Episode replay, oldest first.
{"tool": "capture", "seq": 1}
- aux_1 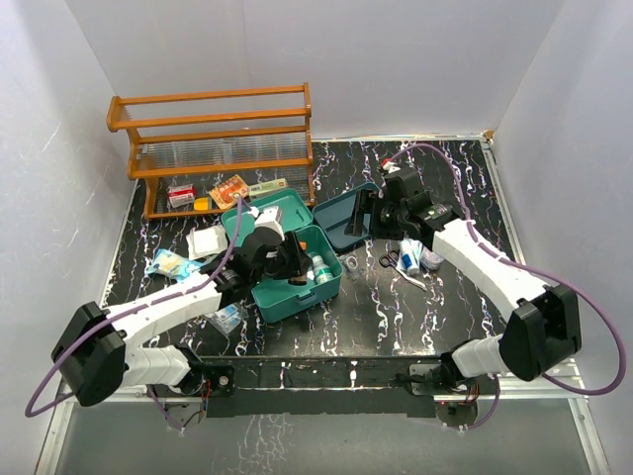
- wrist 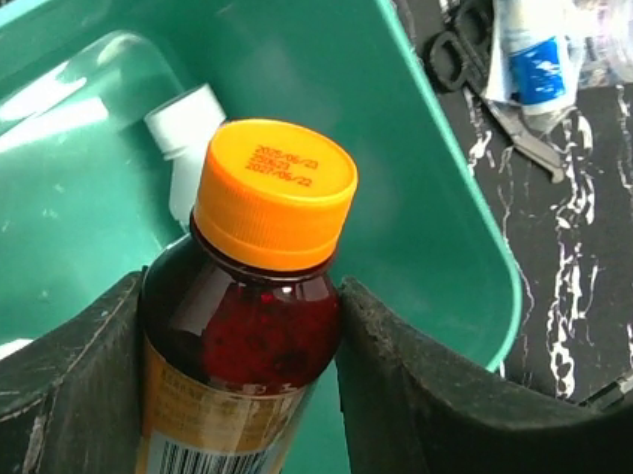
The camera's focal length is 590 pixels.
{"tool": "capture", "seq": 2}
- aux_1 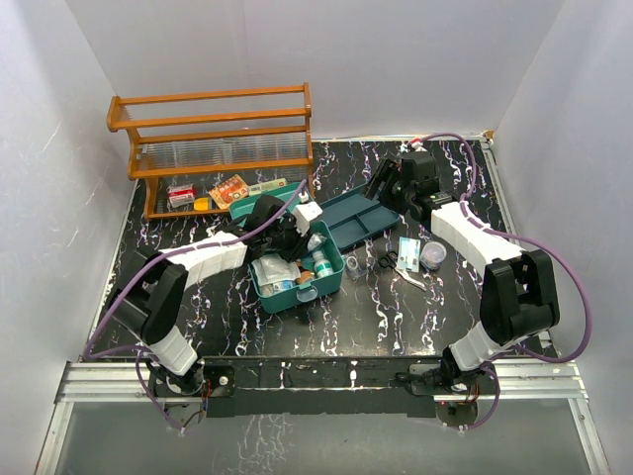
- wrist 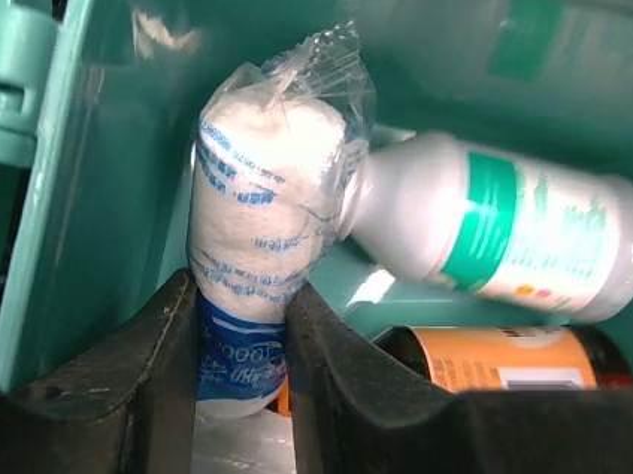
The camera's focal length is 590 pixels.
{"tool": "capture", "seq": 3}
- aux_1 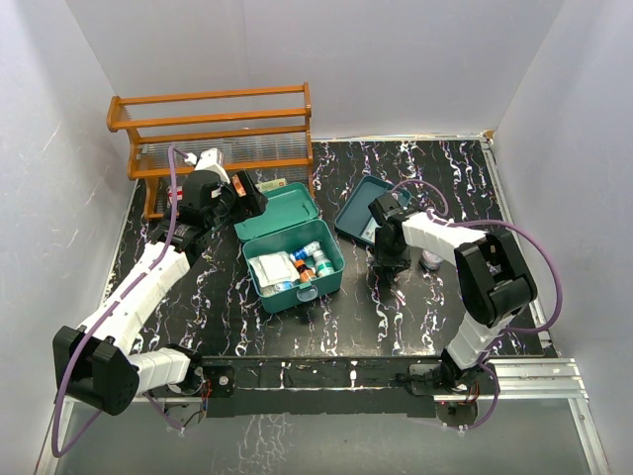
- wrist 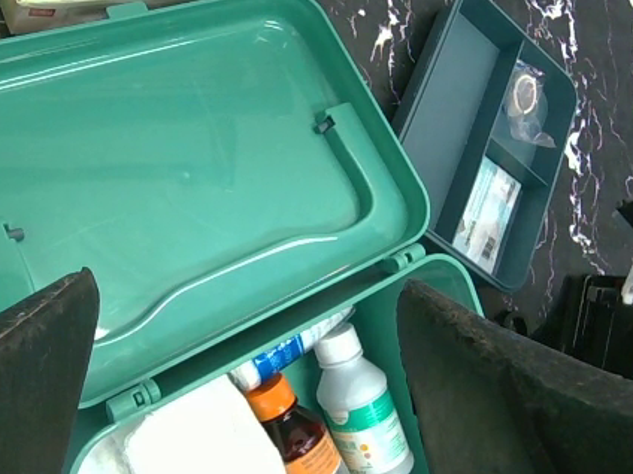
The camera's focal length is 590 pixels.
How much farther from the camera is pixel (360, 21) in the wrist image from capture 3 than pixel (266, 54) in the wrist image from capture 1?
10.0 in
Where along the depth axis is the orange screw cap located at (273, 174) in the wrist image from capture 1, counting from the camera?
Roughly 4.0 in
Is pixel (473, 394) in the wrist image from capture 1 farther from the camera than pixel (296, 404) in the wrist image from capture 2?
Nope
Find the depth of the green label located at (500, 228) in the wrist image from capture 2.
Roughly 6.3 in
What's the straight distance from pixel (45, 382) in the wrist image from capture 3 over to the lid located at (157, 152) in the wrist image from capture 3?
Roughly 7.1 in
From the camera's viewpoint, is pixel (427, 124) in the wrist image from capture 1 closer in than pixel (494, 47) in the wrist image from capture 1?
Yep
